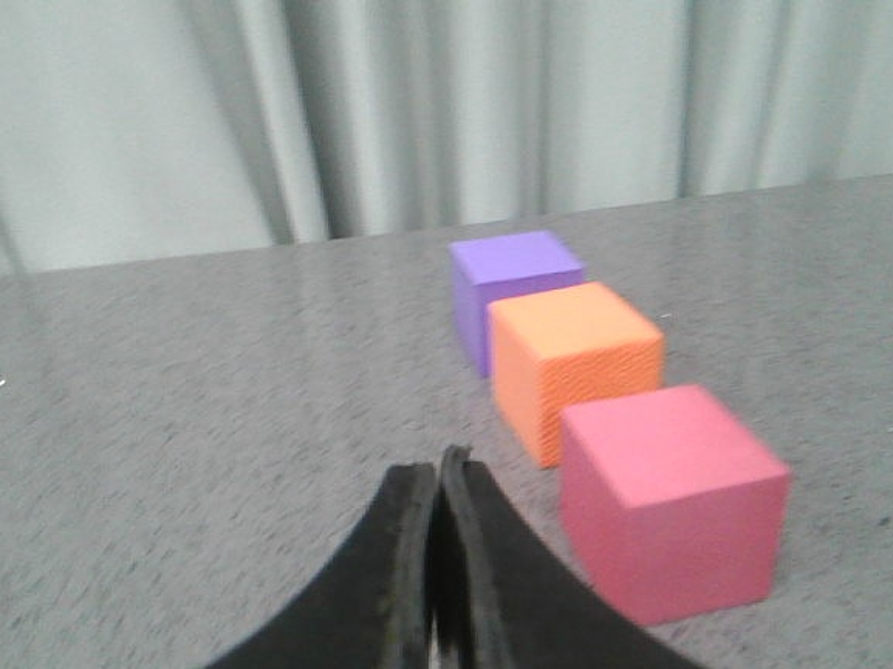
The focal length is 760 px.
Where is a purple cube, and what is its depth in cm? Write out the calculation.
Location: (517, 264)
Opposite edges: (456, 322), (549, 231)
Span in pixels = √((549 − 456)² + (322 − 231)²) = 130 px
Physical span ≈ 7.7 cm
Depth = focal length × physical span / span in pixels = 760 × 7.7 / 130 = 45.0 cm
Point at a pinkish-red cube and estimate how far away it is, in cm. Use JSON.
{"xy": [672, 494], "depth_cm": 24.5}
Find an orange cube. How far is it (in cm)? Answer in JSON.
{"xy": [576, 344], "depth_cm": 33.3}
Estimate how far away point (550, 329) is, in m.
0.35
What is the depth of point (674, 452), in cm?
26.4
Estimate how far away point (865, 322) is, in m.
0.45
